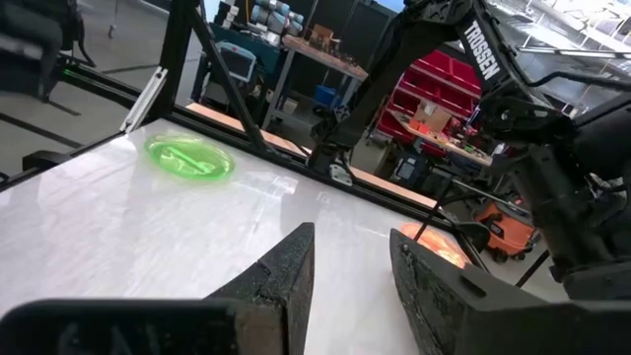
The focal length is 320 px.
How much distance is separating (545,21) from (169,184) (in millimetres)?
5115

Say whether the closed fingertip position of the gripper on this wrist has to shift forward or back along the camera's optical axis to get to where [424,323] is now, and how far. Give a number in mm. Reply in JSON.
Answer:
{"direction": "back", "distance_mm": 31}

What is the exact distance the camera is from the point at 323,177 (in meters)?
0.694

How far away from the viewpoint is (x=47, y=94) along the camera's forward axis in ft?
6.930

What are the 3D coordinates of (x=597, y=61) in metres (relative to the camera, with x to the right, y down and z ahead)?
(3.677, -1.538, 4.151)

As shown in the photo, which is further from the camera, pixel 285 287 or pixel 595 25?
pixel 595 25

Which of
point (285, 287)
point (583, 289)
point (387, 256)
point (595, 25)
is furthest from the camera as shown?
point (595, 25)

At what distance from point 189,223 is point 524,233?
292.1 cm

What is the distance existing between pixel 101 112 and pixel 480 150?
10.761 feet

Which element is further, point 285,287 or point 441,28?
point 441,28

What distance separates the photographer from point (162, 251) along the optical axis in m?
0.359

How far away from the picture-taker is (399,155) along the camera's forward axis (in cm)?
291.7

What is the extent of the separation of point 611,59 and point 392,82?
522.0cm

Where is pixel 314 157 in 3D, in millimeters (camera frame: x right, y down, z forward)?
(-5, -48, 696)

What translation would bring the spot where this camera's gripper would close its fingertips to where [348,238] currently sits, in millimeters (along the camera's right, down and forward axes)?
(44, 82, 438)

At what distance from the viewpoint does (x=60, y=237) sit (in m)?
0.322

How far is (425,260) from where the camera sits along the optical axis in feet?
0.253

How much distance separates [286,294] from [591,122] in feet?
1.149

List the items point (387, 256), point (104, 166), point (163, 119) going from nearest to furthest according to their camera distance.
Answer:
point (104, 166) < point (387, 256) < point (163, 119)

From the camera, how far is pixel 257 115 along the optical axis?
2.731 m

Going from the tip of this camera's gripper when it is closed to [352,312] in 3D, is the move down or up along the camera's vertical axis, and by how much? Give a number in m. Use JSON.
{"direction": "down", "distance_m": 0.148}

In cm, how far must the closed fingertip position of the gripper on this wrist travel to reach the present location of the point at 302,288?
3.4

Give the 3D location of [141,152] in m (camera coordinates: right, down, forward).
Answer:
(-0.281, -0.043, 0.511)

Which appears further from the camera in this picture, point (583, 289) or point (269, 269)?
point (583, 289)

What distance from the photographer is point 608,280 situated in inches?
9.48

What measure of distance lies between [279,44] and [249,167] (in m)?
2.118

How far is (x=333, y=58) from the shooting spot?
253.3 centimetres
